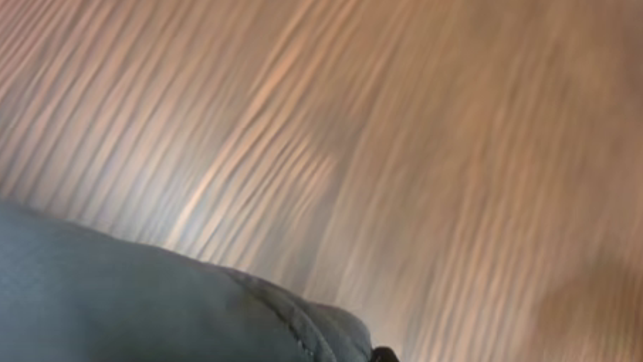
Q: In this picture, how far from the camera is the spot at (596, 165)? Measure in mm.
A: 356 millimeters.
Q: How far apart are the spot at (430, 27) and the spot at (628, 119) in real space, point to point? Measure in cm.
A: 19.0 centimeters.
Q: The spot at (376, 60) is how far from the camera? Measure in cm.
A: 33.7 centimeters.
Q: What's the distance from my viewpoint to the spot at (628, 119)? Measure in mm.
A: 372 millimeters.
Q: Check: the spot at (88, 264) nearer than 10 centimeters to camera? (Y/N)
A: N.
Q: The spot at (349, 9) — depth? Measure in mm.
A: 342 millimeters.
